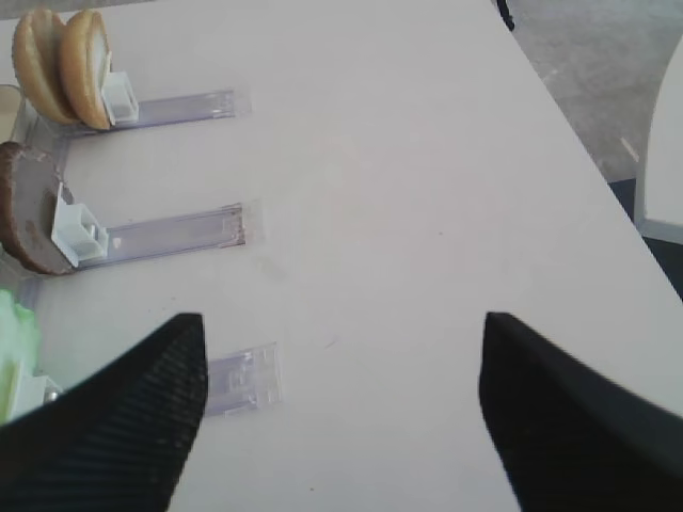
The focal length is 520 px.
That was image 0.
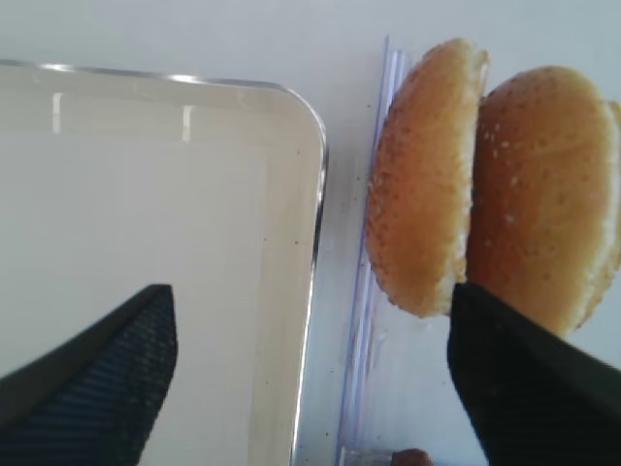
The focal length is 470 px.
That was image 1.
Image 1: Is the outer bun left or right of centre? right
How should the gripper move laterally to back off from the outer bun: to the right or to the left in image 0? right
